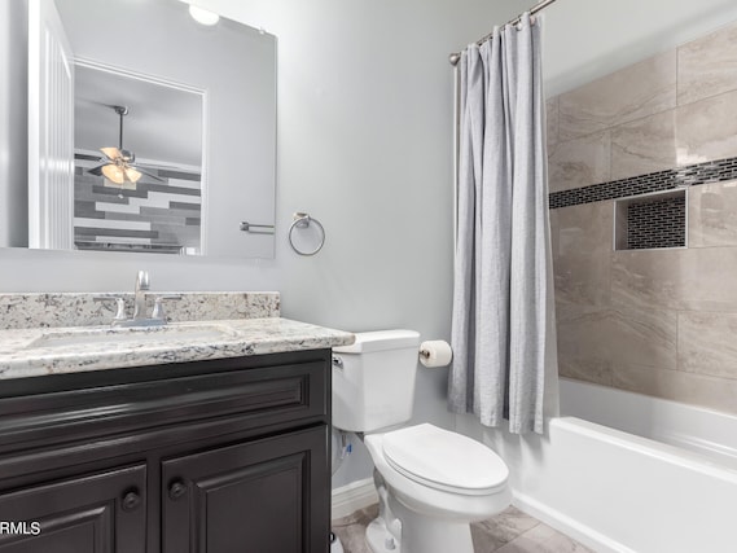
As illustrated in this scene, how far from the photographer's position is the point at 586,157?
2217 mm

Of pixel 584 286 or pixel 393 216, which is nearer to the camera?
pixel 393 216

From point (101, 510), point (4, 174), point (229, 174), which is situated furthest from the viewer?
point (229, 174)

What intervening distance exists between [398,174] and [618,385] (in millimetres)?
1540

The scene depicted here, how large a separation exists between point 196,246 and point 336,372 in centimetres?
67

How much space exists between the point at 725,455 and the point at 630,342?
0.56m

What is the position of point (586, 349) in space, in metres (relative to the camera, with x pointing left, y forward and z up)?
(-1.18, 2.22, -0.39)

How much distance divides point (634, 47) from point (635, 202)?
759mm

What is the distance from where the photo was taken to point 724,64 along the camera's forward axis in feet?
5.70

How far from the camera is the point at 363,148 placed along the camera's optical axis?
1783 mm

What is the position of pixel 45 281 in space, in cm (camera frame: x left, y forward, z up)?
(96, 120, -2)

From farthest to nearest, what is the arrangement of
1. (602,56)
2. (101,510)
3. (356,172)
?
(602,56) → (356,172) → (101,510)

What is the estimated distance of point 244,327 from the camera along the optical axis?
4.13ft

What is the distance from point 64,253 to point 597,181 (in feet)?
7.76

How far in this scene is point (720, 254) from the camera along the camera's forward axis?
176 centimetres

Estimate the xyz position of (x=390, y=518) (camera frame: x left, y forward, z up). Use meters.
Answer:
(-0.08, 1.51, -0.90)

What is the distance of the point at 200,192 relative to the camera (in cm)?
142

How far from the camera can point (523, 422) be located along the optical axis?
5.43 ft

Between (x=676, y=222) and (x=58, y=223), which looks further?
(x=676, y=222)

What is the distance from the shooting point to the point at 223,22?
1466 mm

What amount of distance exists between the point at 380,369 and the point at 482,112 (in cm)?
123

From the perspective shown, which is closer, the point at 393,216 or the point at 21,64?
the point at 21,64

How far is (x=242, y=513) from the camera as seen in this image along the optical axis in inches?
36.7
